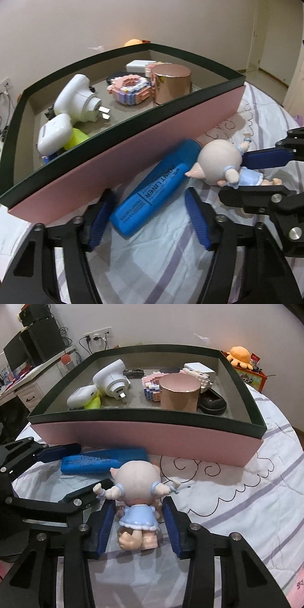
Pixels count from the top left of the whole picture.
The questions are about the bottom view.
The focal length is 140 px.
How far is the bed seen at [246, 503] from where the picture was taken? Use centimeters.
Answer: Close to 11.6 centimeters.
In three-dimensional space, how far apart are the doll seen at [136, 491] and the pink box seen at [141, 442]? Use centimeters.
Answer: About 5.2 centimeters.
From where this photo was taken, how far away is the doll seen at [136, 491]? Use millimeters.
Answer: Looks like 110 millimeters.
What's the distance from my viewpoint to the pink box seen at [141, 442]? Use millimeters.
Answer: Estimated at 142 millimeters.
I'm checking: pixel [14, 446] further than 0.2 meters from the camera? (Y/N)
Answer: N
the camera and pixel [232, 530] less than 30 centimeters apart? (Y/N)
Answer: Y
